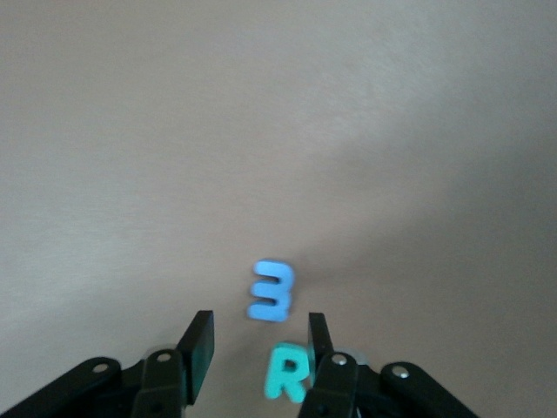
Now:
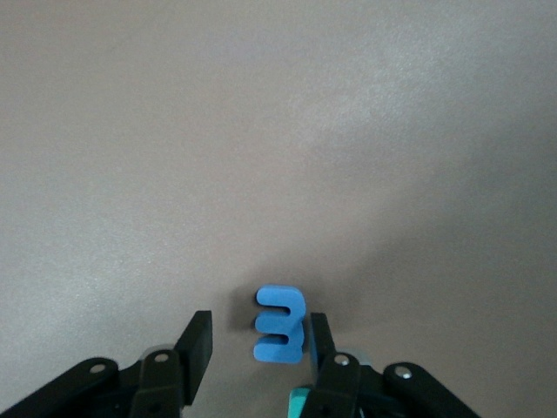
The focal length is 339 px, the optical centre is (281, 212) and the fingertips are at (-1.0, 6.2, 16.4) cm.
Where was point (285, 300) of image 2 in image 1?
[276, 272]
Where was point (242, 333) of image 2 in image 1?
[237, 297]
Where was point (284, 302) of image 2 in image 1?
[275, 273]
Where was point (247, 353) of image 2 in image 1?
[241, 314]
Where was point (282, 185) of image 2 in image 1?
[282, 183]
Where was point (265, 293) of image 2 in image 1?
[259, 265]
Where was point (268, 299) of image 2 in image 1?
[261, 269]
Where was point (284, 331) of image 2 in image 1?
[273, 296]
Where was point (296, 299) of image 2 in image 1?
[286, 271]
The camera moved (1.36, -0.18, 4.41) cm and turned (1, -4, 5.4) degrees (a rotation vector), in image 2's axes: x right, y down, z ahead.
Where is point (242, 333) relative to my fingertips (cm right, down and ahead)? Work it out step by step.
Match in image 1: (237, 297)
Lens distortion: small
Corrected for the turn = (237, 297) rotated by (-1, 4, -5.4) degrees = (269, 305)
Disparity in y = 305 - 333 = -28 px
Pixels from centre = 305 - 212 = 93 px
Depth = (focal length * move down - pixels from centre * move ahead) / disparity = (339 * (-0.18) - 93 * 4.41) / (-28) = (-61.02 - 410.13) / (-28) = -471.15 / (-28) = 16.8 cm
Right of the camera = (x - centre x) * depth / focal length = (242 - 281) * 16.8 / 339 = -1.9 cm
Down from the camera = (y - centre y) * depth / focal length = (333 - 212) * 16.8 / 339 = 6.0 cm
From the fingertips = (right, down, depth) - fingertips = (-1.9, 6.0, 16.8) - (-1.0, 6.2, 16.4) = (-0.9, -0.2, 0.4) cm
Between the fingers? yes
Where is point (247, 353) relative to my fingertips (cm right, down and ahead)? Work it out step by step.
Match in image 1: (241, 314)
Lens distortion: small
Corrected for the turn = (241, 314) rotated by (-1, 4, -5.4) degrees = (275, 322)
Disparity in y = 322 - 353 = -31 px
Pixels from centre = 322 - 212 = 110 px
Depth = (focal length * move down - pixels from centre * move ahead) / disparity = (339 * (-0.18) - 110 * 4.41) / (-31) = (-61.02 - 485.1) / (-31) = -546.12 / (-31) = 17.6 cm
Right of the camera = (x - centre x) * depth / focal length = (247 - 281) * 17.6 / 339 = -1.8 cm
Down from the camera = (y - centre y) * depth / focal length = (353 - 212) * 17.6 / 339 = 7.3 cm
From the fingertips = (right, down, depth) - fingertips = (-1.8, 7.3, 17.6) - (-1.0, 6.2, 16.4) = (-0.8, 1.1, 1.2) cm
Between the fingers? maybe
